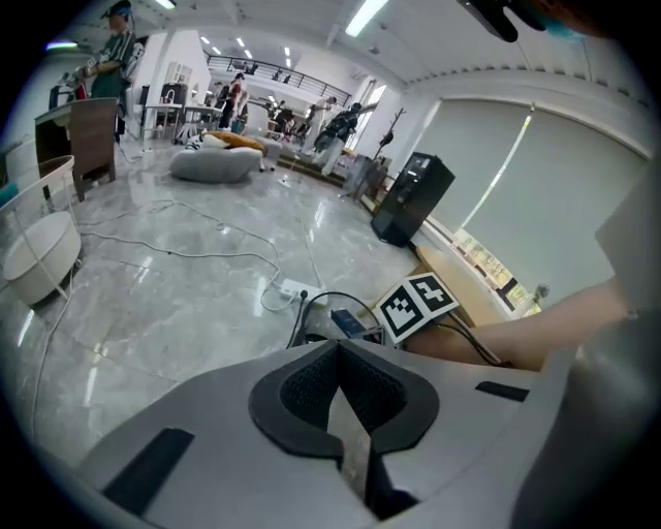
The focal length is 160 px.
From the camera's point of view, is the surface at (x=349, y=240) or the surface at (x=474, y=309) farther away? The surface at (x=349, y=240).
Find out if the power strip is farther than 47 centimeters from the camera Yes.
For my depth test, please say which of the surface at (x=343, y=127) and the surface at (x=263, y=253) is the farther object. The surface at (x=343, y=127).
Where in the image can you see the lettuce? No lettuce in view, so I can't say.
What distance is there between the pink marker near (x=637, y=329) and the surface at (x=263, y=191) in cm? This photo doesn't show any pink marker.
